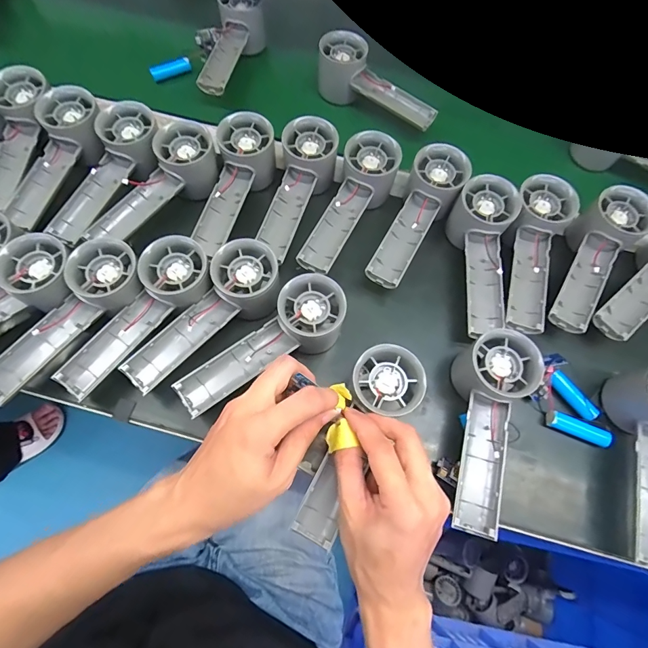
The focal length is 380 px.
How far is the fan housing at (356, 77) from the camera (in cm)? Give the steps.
Endpoints: (324, 34), (424, 131)
Real size ≈ 16.9 cm
Size in pixels = √((424 − 324)² + (131 − 34)²) = 139 px
Distance = focal length × real size / size in pixels = 380 × 16.9 / 139 = 46.2 cm
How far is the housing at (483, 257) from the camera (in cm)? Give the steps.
Endpoints: (493, 174), (470, 338)
Real size ≈ 16.4 cm
Size in pixels = √((493 − 470)² + (338 − 174)²) = 166 px
Distance = focal length × real size / size in pixels = 380 × 16.4 / 166 = 37.5 cm
